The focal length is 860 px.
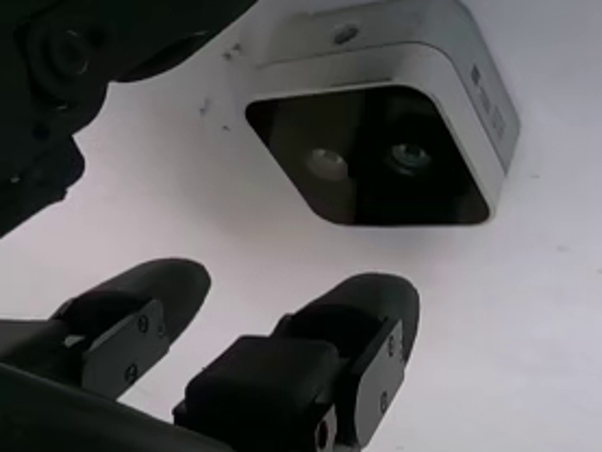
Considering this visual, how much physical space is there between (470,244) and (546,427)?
0.10 metres

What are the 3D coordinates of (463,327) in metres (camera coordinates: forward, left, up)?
(0.253, -0.046, -0.029)

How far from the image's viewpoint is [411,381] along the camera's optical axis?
29.7cm

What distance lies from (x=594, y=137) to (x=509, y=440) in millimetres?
165

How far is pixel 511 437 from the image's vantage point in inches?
12.08

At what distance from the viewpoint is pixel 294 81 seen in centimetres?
16.2

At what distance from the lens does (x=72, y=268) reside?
0.33 metres

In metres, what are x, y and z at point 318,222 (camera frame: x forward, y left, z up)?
(0.235, -0.004, 0.001)

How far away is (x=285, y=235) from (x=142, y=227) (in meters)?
0.06

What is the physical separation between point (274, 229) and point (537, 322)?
2.95 inches

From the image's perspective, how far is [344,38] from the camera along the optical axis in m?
0.17

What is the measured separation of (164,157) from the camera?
236mm

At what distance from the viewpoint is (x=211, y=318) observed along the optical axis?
31.5cm

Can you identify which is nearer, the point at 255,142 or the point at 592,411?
the point at 255,142

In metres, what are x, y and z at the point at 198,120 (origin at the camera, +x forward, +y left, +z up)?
(0.216, 0.026, 0.027)

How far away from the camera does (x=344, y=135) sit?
0.542ft

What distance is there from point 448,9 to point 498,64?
0.056 feet

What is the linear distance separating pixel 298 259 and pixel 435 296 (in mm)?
41

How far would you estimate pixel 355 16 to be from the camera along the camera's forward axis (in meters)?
0.17

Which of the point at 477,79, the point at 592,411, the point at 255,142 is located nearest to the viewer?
the point at 477,79

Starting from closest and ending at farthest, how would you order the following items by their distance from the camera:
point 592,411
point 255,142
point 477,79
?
point 477,79 < point 255,142 < point 592,411
